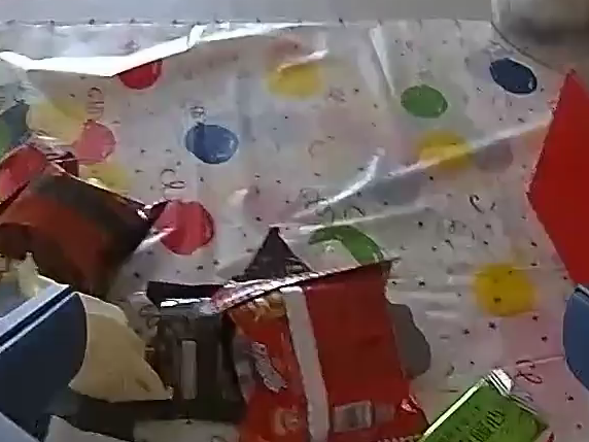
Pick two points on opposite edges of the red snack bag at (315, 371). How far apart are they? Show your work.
Physical size ≈ 7.9 cm
Opposite edges: (241, 383), (397, 358)
Apparent size = √((397 - 241)² + (383 - 358)²) = 158 px
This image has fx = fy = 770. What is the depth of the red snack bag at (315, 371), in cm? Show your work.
Depth = focal length · physical size / apparent size = 770 · 7.9 / 158 = 38.5 cm
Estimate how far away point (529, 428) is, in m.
0.358
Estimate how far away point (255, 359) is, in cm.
35.3
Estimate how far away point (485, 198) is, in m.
0.534
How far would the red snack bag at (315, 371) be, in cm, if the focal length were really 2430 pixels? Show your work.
Depth = focal length · physical size / apparent size = 2430 · 7.9 / 158 = 121.5 cm
